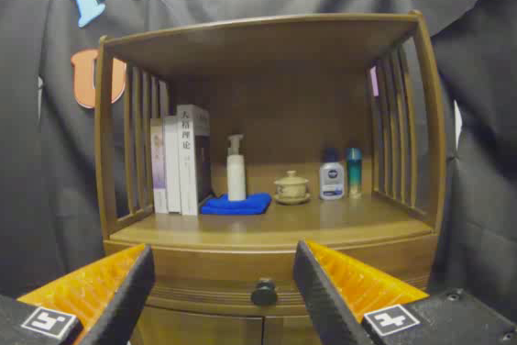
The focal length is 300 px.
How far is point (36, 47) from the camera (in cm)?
109.6
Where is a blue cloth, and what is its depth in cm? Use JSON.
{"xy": [219, 206], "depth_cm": 61.9}
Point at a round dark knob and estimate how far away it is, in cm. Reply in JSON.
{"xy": [264, 296], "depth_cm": 34.0}
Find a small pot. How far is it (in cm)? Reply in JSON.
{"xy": [292, 193], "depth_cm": 65.3}
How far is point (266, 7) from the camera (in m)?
1.123
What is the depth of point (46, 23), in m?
1.149
